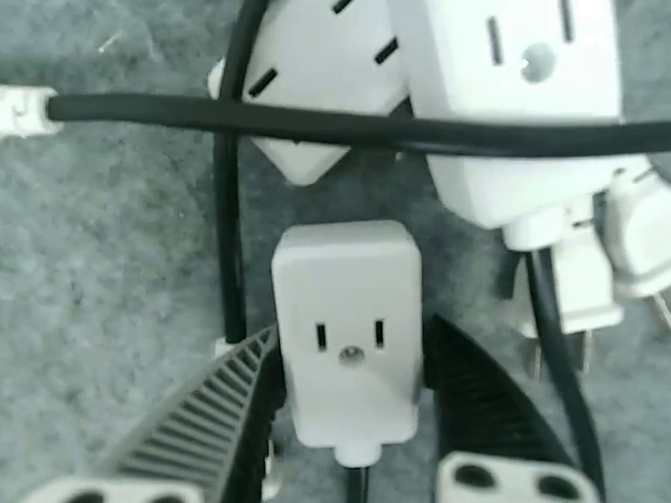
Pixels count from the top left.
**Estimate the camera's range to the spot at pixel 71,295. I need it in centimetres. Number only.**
12.5

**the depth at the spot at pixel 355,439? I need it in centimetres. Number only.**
11.0

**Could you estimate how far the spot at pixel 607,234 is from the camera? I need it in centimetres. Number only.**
11.4

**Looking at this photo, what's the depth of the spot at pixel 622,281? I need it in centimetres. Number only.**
11.3

